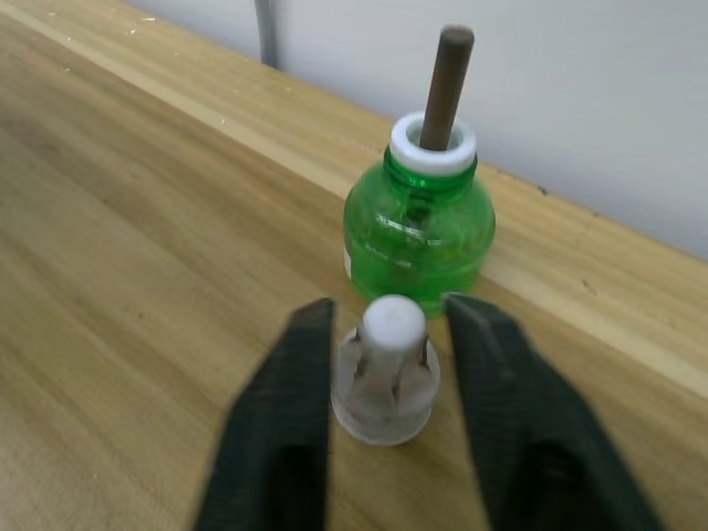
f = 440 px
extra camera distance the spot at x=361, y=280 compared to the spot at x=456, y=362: 4.8 cm
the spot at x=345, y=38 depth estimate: 21.4 cm
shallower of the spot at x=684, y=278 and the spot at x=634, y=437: the spot at x=634, y=437
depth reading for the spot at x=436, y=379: 10.3 cm
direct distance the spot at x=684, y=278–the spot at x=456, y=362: 11.8 cm
